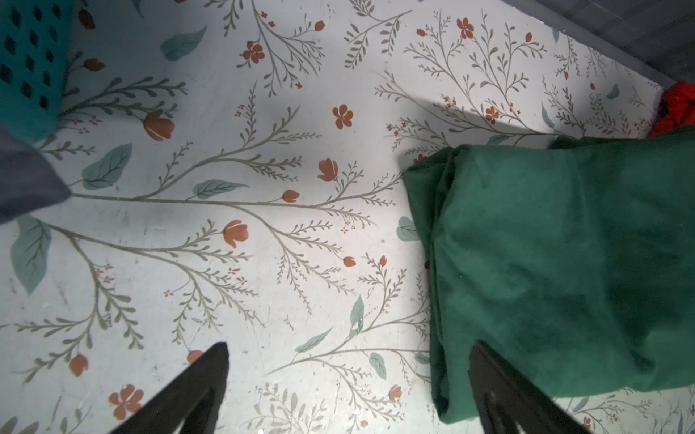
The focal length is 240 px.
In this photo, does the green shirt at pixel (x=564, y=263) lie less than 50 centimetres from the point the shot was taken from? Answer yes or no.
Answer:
yes
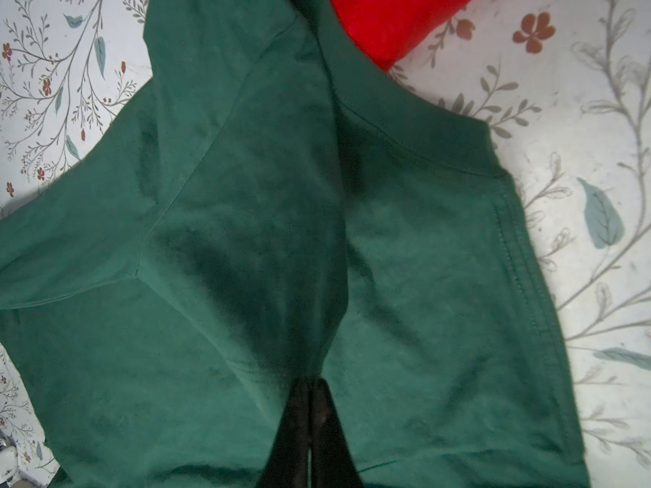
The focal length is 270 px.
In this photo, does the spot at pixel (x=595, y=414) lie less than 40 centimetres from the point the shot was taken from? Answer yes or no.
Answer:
yes
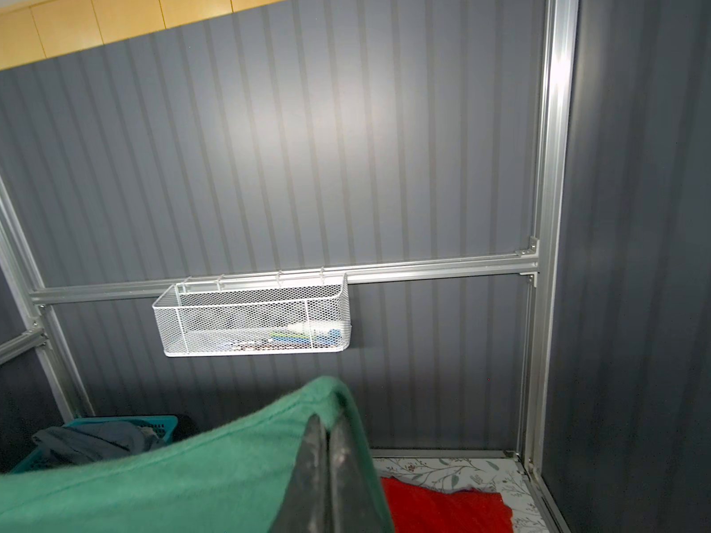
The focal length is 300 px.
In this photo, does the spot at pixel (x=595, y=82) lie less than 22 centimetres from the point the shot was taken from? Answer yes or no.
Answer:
no
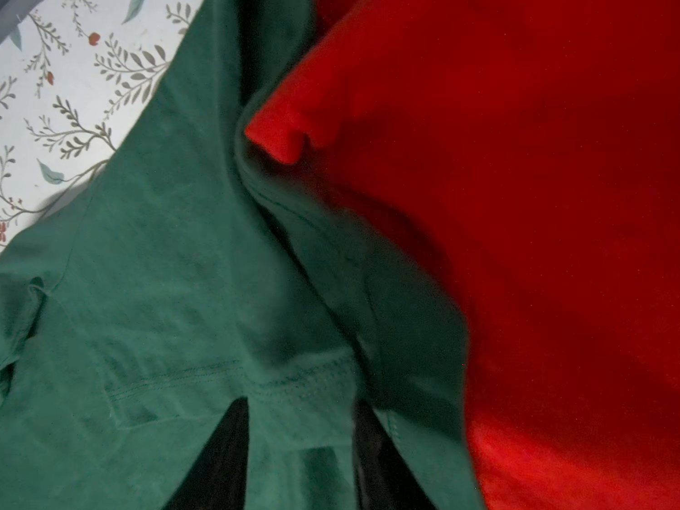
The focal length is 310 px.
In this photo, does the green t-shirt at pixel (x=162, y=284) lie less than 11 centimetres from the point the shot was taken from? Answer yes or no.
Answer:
no
